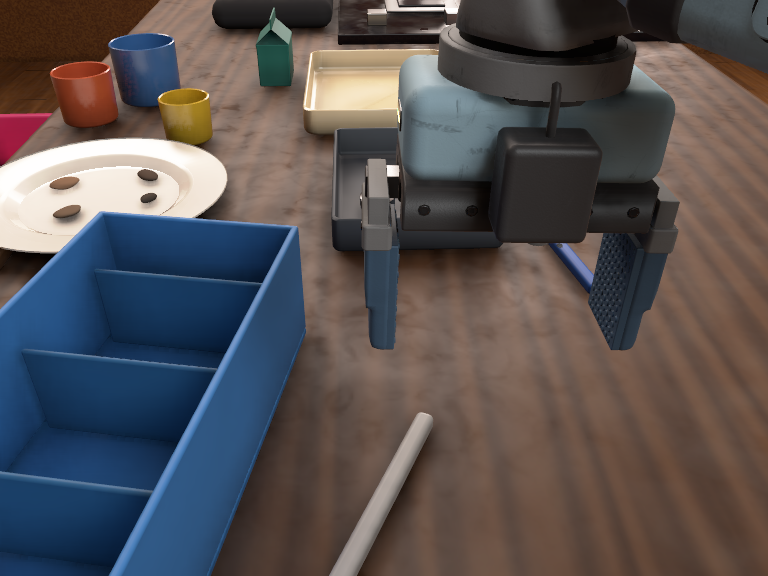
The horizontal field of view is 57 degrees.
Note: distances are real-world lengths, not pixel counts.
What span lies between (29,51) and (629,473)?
412.0cm

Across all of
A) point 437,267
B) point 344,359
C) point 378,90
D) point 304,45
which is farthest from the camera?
point 304,45

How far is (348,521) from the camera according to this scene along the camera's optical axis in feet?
1.336

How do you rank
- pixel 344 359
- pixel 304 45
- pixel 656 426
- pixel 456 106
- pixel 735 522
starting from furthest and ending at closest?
1. pixel 304 45
2. pixel 344 359
3. pixel 656 426
4. pixel 735 522
5. pixel 456 106

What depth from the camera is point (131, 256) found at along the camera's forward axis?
53.1cm

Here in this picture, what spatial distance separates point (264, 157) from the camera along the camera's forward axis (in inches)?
32.67

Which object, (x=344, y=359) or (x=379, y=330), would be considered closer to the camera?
(x=379, y=330)

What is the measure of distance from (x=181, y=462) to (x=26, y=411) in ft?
0.585

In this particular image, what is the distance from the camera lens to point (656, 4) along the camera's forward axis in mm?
185

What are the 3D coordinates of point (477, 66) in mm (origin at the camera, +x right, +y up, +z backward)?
(31, 74, -235)

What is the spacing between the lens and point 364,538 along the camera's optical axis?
38.4 centimetres

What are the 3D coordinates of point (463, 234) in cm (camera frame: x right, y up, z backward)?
(7.3, 4.9, -64.7)

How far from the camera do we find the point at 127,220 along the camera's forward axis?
20.20 inches

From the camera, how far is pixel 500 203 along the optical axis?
9.42 inches

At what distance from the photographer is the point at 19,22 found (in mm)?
3665

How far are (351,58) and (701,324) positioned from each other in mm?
712

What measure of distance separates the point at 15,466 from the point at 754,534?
0.438m

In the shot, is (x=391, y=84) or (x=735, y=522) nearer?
(x=735, y=522)

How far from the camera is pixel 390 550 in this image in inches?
15.41

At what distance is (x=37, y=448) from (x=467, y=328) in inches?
12.36

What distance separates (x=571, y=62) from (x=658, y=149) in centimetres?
4.9

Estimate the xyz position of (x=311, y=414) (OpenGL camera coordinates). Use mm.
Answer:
(-49, -86, -479)

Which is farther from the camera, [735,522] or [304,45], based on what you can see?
[304,45]
